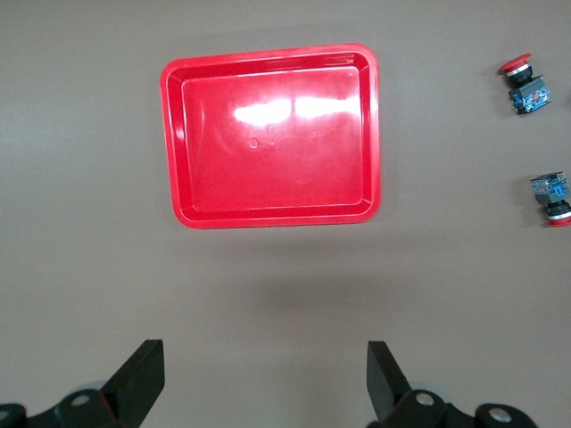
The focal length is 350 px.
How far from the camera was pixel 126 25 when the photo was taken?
55.0 centimetres

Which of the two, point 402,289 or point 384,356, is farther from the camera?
point 402,289

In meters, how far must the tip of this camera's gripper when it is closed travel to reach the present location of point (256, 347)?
0.485

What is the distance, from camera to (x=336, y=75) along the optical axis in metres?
0.530

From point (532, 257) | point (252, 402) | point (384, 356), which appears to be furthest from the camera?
point (252, 402)

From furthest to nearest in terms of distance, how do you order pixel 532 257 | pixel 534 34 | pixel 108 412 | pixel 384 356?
pixel 532 257, pixel 534 34, pixel 384 356, pixel 108 412

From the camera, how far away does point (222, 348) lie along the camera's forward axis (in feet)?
2.044

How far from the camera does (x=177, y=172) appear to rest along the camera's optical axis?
55.5 centimetres

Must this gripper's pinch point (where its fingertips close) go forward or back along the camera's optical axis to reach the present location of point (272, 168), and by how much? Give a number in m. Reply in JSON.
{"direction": "forward", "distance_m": 0.399}

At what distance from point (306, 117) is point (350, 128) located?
0.071 metres

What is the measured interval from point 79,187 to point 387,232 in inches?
21.00

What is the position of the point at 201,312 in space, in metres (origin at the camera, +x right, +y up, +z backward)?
(-0.155, -0.169, -0.616)

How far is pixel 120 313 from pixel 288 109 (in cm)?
47.2

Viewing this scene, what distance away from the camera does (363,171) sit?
1.798 feet

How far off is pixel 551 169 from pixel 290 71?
0.429 m

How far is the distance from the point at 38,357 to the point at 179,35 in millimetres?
651

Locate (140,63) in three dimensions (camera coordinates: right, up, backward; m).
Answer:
(-0.240, 0.251, -0.557)

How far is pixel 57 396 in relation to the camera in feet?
2.211

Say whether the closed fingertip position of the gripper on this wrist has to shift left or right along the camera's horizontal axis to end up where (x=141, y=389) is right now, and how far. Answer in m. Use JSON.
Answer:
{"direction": "left", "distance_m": 0.045}

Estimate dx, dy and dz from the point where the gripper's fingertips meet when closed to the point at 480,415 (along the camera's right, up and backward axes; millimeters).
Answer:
(65, 6, 67)

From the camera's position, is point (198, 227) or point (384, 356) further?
point (198, 227)

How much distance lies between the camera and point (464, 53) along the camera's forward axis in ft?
1.675

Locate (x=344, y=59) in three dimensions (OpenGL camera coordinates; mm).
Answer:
(84, 237, -513)

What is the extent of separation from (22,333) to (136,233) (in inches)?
12.45

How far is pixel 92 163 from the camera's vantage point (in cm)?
59.2

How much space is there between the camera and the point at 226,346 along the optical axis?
2.040 ft
